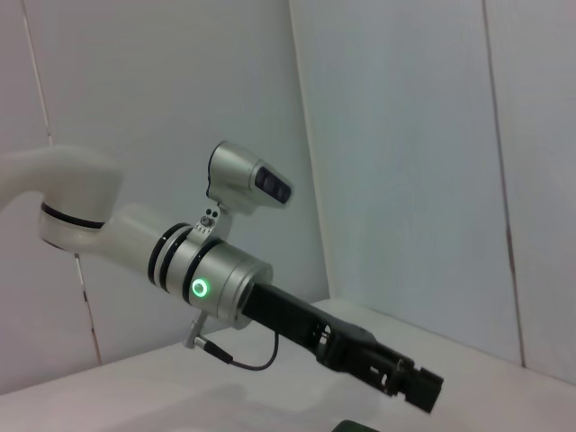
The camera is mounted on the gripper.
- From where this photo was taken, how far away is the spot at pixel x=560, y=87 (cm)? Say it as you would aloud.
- forty-six centimetres
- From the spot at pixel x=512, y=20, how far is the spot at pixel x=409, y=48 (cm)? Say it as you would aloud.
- fourteen centimetres
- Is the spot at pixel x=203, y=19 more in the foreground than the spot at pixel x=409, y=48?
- no
